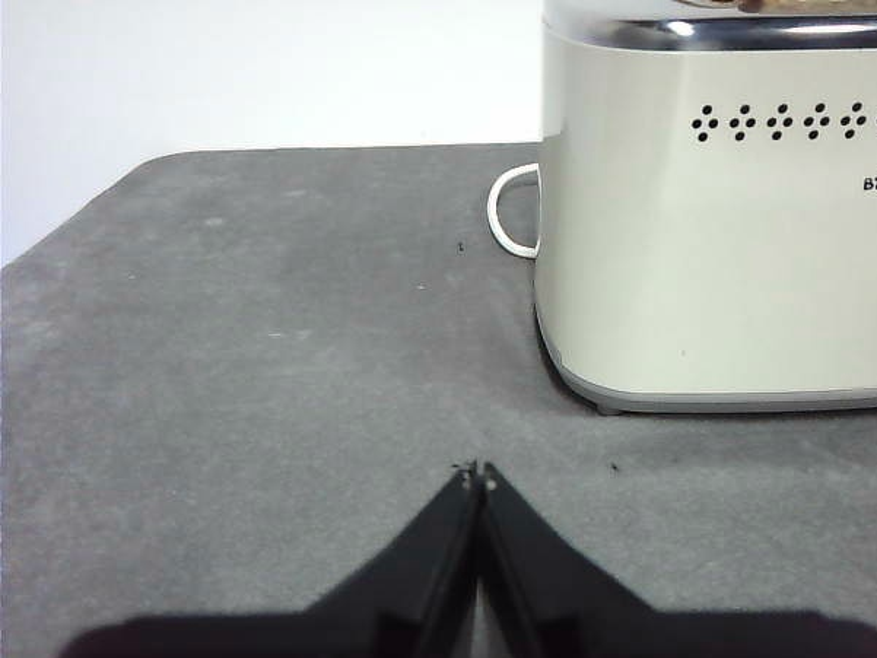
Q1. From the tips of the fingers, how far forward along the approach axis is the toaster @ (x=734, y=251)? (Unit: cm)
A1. 15.6

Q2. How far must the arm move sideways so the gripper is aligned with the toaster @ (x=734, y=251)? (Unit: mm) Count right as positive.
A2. 106

